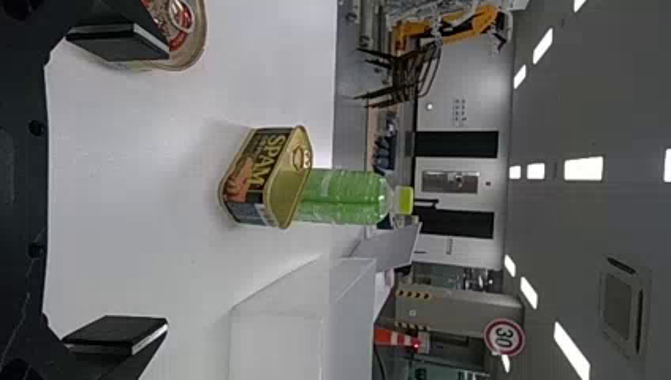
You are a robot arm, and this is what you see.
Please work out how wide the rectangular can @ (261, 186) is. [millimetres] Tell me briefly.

Probably around 74 mm.

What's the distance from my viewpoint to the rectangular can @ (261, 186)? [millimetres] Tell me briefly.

282 mm or so.

